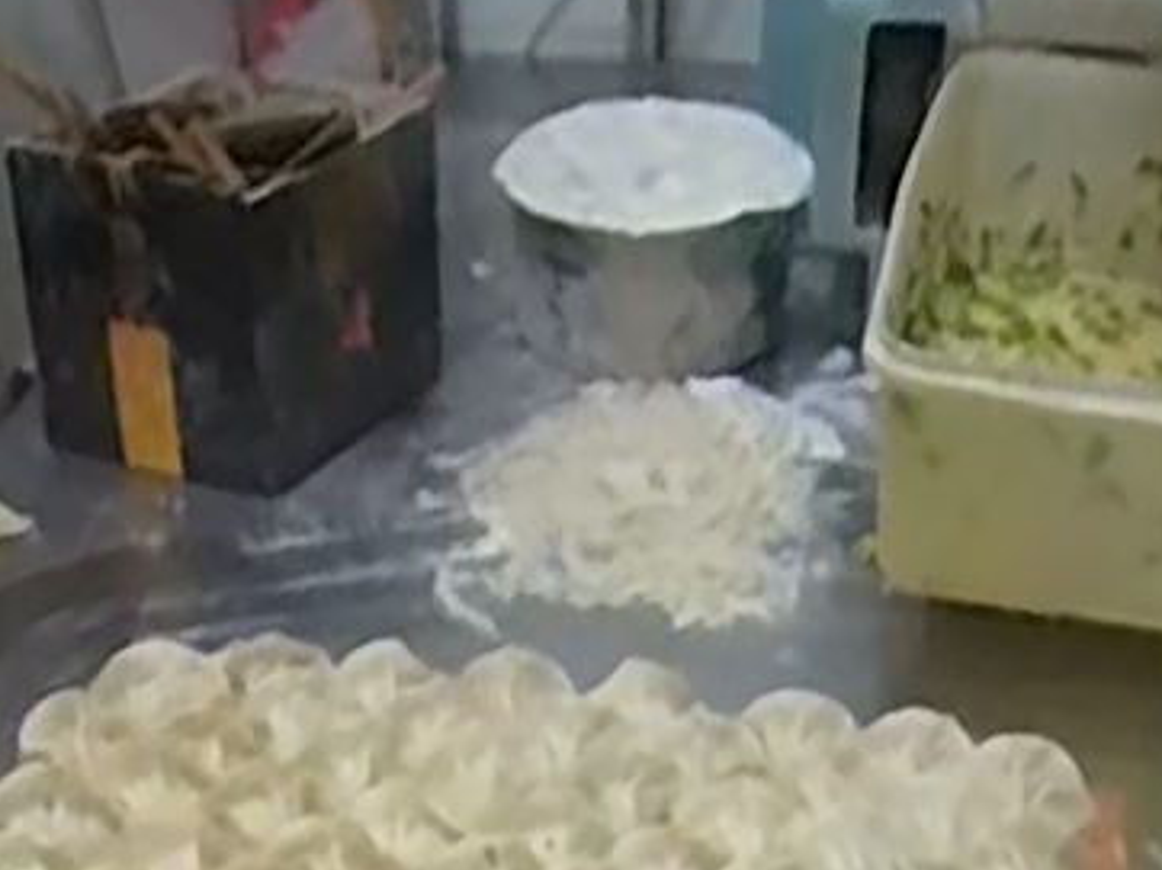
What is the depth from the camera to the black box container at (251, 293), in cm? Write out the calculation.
Opposite edges: (22, 285), (439, 285)
Real size across the view: about 18.2 cm
Size in the image = 439 - 22 = 417 px
Focal length: about 2060 px
Depth = focal length * real size / size in the image = 2060 * 18.2 / 417 = 89.9 cm
